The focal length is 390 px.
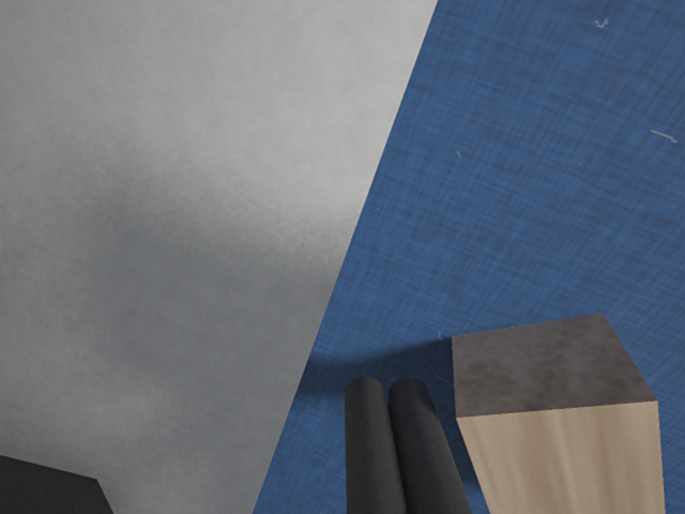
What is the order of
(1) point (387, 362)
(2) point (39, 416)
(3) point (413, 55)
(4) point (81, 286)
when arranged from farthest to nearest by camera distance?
(2) point (39, 416) → (4) point (81, 286) → (3) point (413, 55) → (1) point (387, 362)

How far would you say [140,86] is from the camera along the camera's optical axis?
2.679ft

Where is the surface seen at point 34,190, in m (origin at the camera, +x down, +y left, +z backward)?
(-0.175, 0.806, -1.011)

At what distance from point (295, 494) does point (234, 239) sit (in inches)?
31.69

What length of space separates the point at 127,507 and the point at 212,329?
1.327 metres

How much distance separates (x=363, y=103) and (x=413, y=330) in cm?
68.4

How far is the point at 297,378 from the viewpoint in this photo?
3.757ft

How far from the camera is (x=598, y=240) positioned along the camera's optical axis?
10.9 centimetres

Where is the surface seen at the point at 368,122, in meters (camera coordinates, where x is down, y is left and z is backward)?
(-0.263, -0.051, -0.755)

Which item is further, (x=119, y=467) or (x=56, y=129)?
(x=119, y=467)

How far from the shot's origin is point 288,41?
0.716 m

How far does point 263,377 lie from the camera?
1173 mm

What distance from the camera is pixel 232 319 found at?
1085 millimetres

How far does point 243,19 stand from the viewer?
2.345ft

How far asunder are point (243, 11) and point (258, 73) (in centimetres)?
10.4

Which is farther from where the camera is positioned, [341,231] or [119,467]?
[119,467]

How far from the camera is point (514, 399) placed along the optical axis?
104mm
